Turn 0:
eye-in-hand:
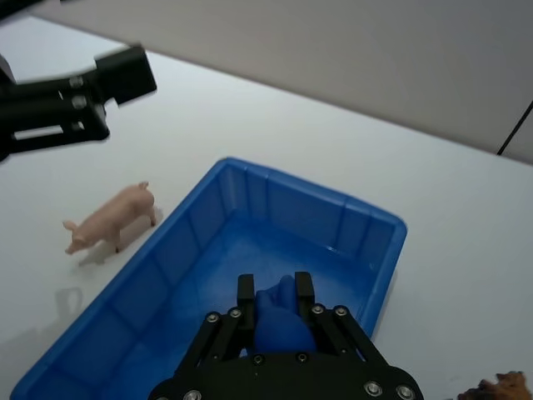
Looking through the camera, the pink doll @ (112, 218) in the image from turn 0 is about three hundred thirteen millimetres away.
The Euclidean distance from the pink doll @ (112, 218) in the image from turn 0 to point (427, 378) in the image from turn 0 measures three hundred seven millimetres.
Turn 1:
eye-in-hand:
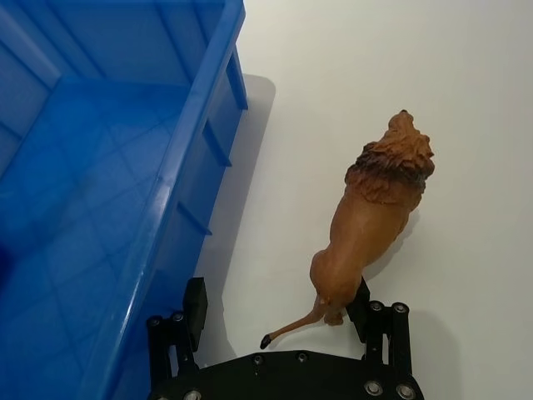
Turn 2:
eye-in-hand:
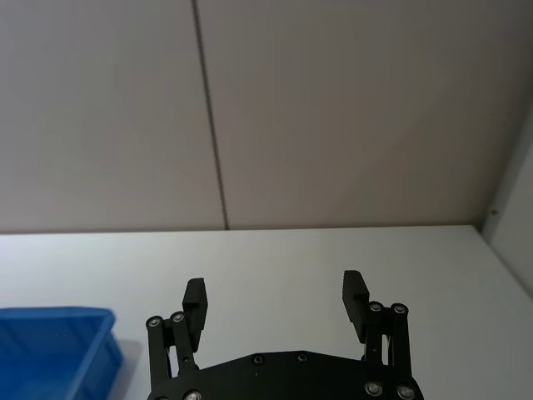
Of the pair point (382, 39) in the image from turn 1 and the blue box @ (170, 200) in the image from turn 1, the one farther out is point (382, 39) in the image from turn 1.
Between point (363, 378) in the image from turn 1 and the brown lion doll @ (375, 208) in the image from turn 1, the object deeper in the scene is the brown lion doll @ (375, 208) in the image from turn 1.
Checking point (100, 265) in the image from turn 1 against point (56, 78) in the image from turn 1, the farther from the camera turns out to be point (56, 78) in the image from turn 1.
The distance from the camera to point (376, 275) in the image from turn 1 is one hundred eighty-seven millimetres.
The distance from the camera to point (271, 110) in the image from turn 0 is four hundred eighty-five millimetres.
